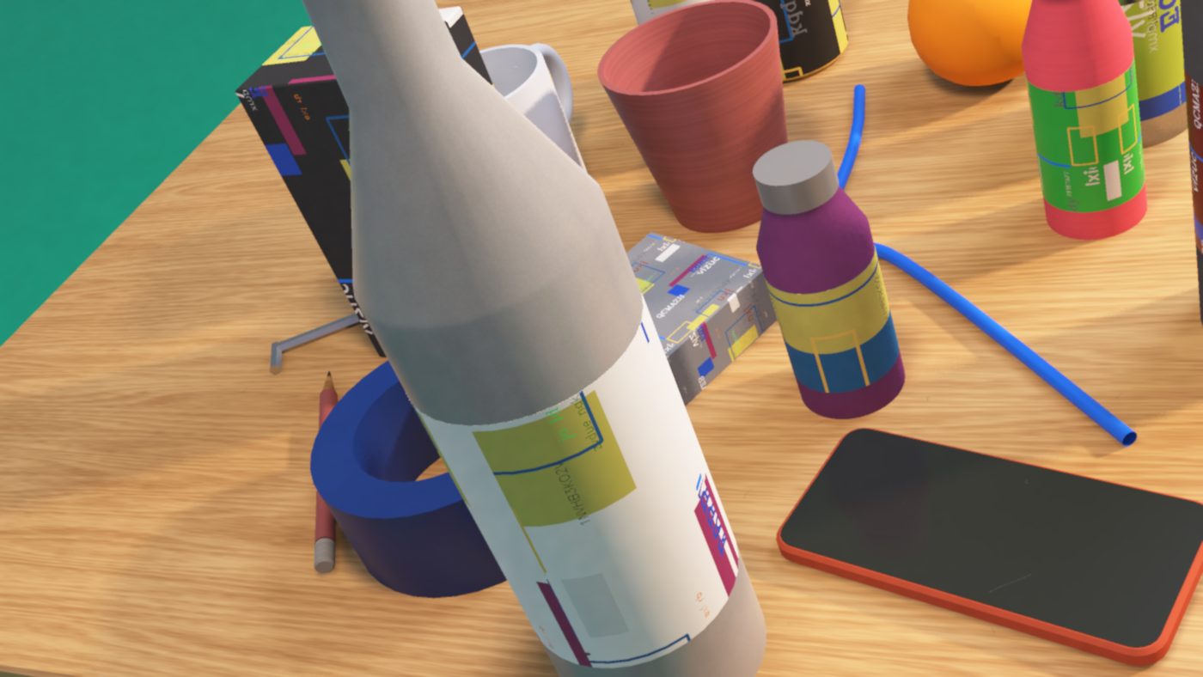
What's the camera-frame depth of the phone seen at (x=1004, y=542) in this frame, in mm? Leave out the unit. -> 458
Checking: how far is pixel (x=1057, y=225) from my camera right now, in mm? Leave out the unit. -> 589
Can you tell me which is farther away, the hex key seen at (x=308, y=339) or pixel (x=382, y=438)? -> hex key seen at (x=308, y=339)
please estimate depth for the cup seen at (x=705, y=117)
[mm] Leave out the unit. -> 625
